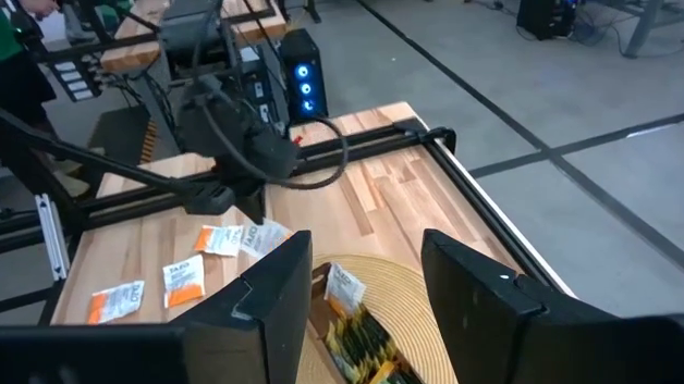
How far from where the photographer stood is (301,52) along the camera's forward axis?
7.064 ft

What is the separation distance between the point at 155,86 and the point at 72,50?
1.075ft

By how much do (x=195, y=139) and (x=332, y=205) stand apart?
367 mm

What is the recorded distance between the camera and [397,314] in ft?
1.66

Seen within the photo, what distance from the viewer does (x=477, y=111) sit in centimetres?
238.4

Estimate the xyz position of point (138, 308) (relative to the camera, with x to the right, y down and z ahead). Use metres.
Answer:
(-0.322, 0.185, 0.557)

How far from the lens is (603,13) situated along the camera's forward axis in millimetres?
2944

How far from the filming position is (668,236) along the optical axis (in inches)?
59.81

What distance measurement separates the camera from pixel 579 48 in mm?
2921

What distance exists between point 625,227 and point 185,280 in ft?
5.97

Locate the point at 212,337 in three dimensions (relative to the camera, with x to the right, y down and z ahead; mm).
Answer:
(-15, 17, 41)

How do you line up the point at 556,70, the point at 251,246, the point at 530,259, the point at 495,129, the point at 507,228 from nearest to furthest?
the point at 530,259 → the point at 507,228 → the point at 251,246 → the point at 495,129 → the point at 556,70

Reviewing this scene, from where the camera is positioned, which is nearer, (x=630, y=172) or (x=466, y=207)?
(x=466, y=207)

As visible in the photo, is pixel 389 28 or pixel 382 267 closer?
pixel 382 267

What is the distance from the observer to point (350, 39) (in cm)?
359.1

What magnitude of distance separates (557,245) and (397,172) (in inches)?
47.18

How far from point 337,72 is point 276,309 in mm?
3176

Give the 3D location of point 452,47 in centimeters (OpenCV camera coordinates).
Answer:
(100.6, -131.8, 320.0)

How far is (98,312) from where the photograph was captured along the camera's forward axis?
55.5 cm

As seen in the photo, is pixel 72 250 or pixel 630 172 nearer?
pixel 72 250

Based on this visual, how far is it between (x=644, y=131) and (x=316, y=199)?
90.25 inches

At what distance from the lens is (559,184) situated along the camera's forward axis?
71.29 inches

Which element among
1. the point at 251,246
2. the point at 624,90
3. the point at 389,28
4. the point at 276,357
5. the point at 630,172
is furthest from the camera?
the point at 389,28
